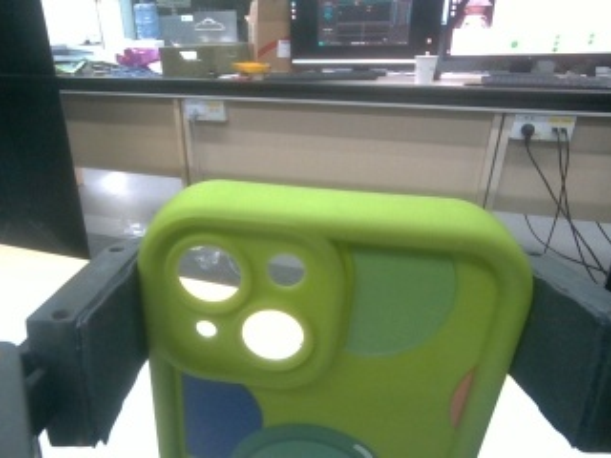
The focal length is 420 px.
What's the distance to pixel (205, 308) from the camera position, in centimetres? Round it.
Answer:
The camera is 8 cm from pixel (205, 308).
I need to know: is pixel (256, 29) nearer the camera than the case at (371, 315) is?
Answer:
no
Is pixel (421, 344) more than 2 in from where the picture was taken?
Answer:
yes
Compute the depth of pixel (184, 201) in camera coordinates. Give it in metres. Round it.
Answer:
I'd estimate 0.08 m.
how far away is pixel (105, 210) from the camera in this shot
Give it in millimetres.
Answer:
It's roughly 2284 mm from the lens.
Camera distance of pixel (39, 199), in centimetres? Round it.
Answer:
That's 137 cm.
